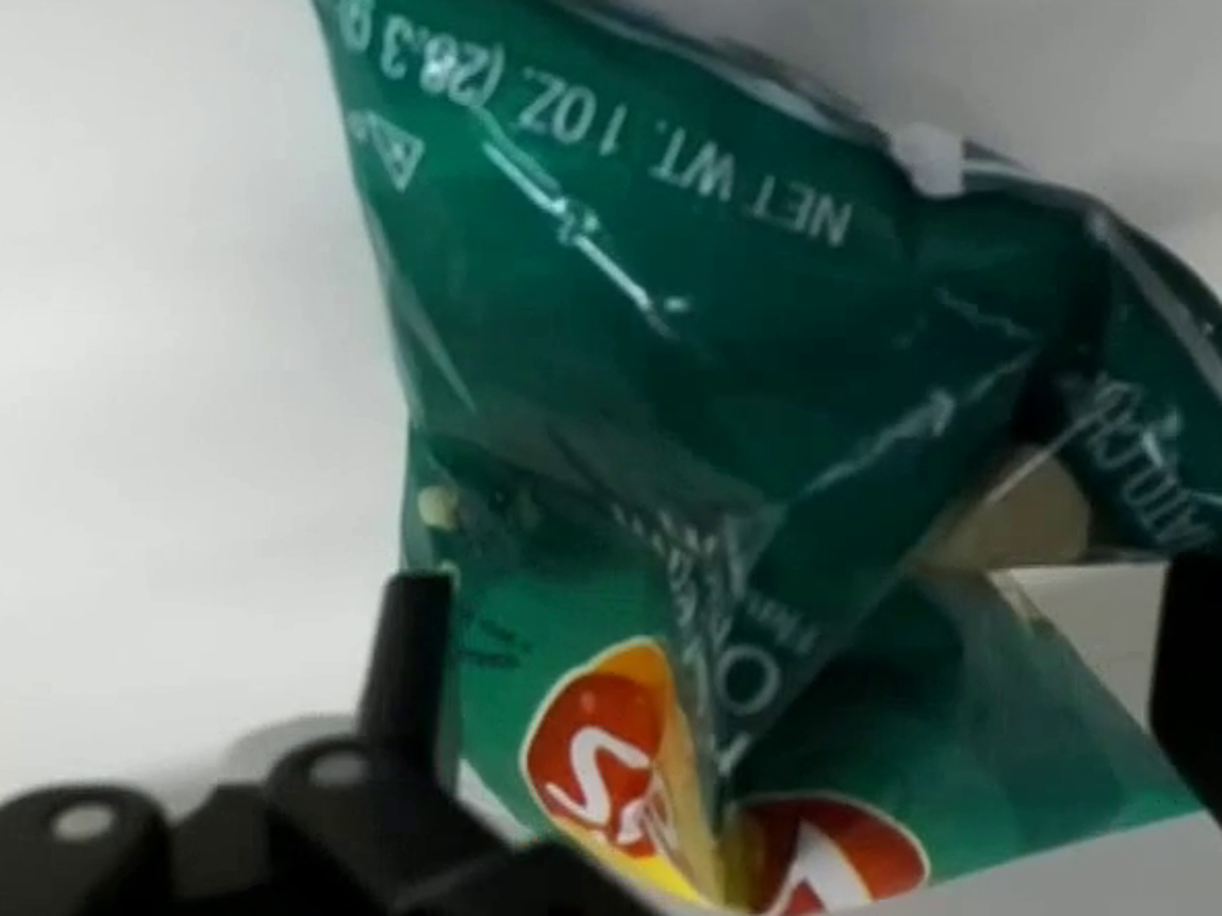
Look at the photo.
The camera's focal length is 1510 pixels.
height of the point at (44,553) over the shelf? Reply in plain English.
It's 0 millimeters up.
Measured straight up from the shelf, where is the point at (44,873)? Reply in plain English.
It's 95 millimeters up.
